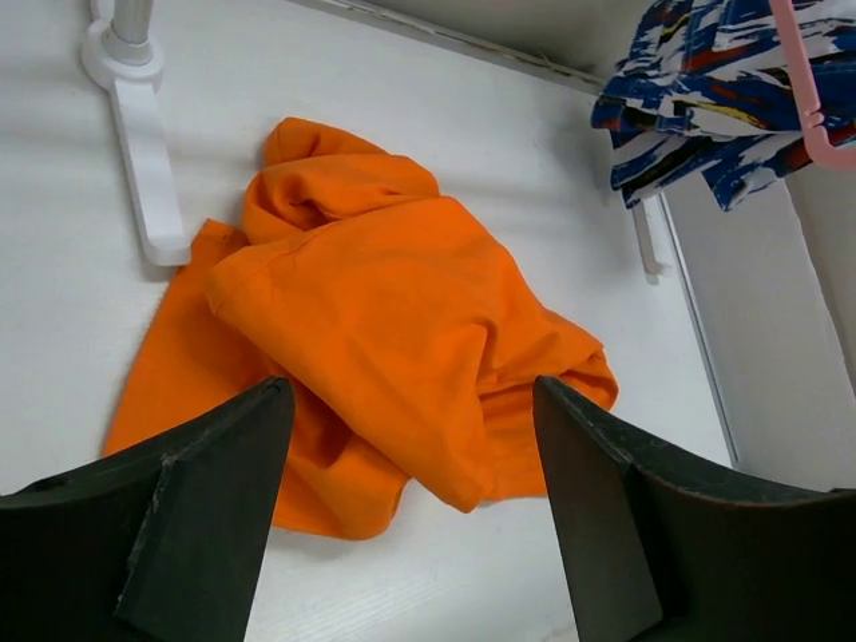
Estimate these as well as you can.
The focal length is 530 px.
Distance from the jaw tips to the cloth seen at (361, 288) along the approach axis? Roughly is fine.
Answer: 19 centimeters.
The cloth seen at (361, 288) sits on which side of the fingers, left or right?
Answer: Left.
